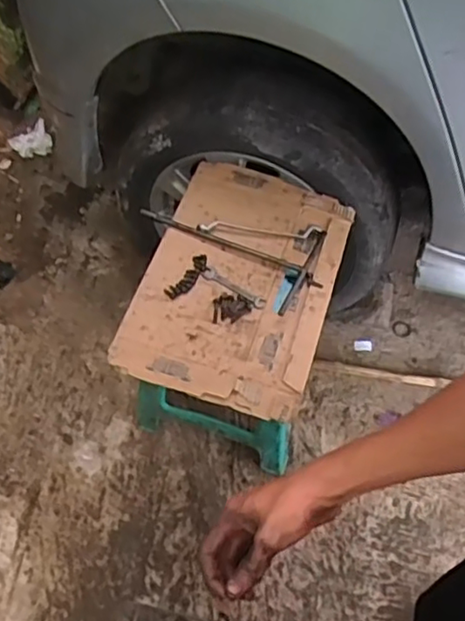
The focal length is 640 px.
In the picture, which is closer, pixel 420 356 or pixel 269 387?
pixel 269 387

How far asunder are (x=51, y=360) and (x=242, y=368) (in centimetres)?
62.0

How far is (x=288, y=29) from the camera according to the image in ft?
2.808

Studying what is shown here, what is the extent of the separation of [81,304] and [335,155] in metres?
0.698

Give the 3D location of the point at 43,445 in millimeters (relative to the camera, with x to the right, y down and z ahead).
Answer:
(-384, 273, 1311)

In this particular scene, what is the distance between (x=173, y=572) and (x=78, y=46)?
95.6 centimetres

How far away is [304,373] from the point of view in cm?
92.3

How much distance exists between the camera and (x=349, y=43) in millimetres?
842

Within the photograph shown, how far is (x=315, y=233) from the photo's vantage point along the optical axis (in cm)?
103.3

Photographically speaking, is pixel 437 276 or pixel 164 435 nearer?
pixel 437 276

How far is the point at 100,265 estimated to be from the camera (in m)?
1.497

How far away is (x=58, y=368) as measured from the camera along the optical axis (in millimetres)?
1388

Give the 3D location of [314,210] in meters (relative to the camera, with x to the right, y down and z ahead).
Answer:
(0.137, -0.168, 1.067)

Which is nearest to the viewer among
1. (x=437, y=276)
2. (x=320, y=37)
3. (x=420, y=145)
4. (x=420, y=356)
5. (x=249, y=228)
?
(x=320, y=37)

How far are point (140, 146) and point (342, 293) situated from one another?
494mm

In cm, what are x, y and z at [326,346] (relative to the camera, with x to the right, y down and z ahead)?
(21.1, 8.0, 144.1)

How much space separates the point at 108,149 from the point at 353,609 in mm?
1178

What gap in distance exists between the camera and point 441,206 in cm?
103.0

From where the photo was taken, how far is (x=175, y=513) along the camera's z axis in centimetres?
127.2

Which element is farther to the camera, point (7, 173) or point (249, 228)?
point (7, 173)

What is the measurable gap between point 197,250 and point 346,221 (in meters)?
0.254

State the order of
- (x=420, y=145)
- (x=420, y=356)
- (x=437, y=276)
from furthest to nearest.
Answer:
(x=420, y=356)
(x=437, y=276)
(x=420, y=145)

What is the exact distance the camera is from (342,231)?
1.047m
